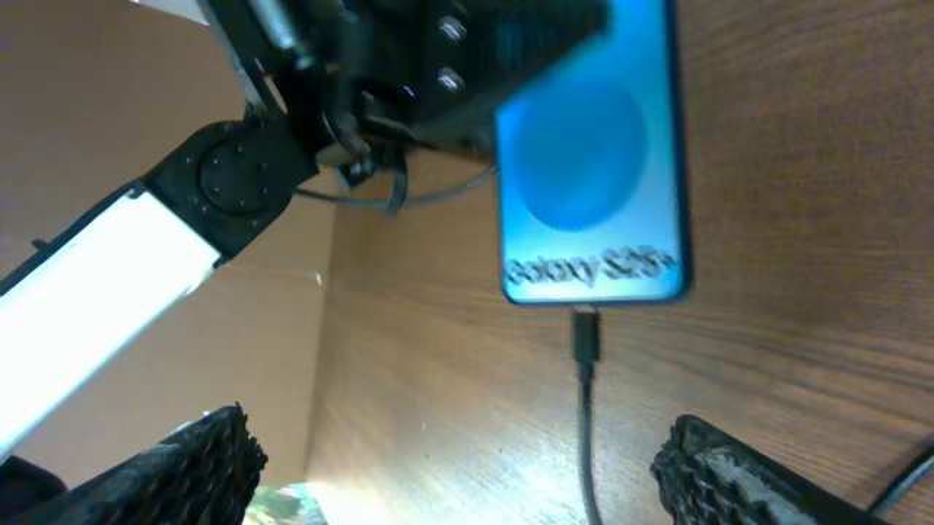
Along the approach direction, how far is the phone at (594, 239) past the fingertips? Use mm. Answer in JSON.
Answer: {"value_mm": 84}
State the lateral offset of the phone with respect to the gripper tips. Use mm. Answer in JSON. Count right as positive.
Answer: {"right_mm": 46}
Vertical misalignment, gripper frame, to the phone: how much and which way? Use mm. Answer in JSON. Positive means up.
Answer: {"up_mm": 8}
